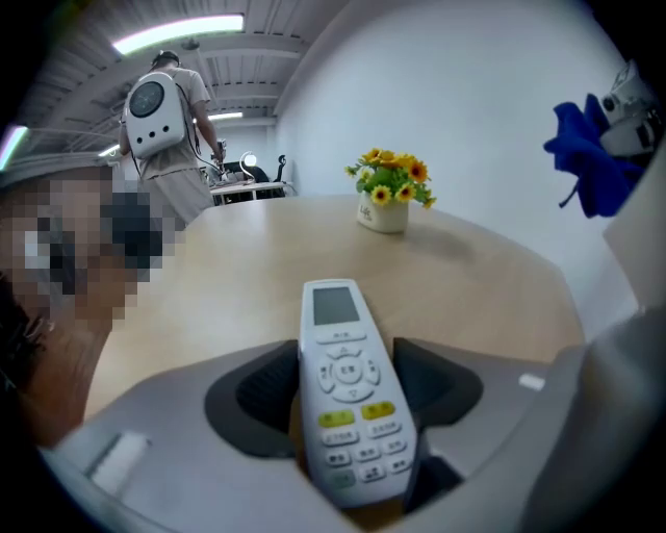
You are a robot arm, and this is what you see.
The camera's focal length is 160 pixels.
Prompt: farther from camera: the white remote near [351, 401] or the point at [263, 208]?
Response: The point at [263, 208].

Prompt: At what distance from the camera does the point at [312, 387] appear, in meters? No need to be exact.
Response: 0.08 m.

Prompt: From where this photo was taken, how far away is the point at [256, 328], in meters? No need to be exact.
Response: 0.12 m.

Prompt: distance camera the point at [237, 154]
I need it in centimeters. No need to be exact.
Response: 357 cm.

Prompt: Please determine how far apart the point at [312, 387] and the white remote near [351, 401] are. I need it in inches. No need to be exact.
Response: 1 in.

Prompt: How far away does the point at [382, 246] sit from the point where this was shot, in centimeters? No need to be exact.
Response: 26 cm.

